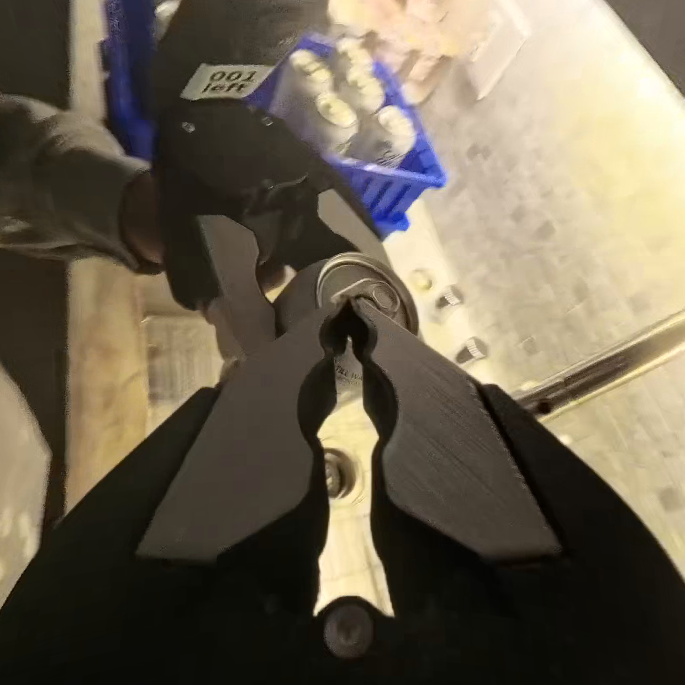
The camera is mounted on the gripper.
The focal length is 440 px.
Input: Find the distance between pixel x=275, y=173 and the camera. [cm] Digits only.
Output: 22.3
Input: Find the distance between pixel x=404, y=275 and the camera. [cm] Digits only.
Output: 79.1
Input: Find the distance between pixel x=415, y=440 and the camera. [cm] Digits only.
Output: 8.2
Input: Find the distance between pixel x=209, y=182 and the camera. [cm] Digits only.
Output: 20.3
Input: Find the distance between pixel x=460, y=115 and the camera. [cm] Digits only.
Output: 82.3
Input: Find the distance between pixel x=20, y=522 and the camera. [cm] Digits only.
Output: 31.2
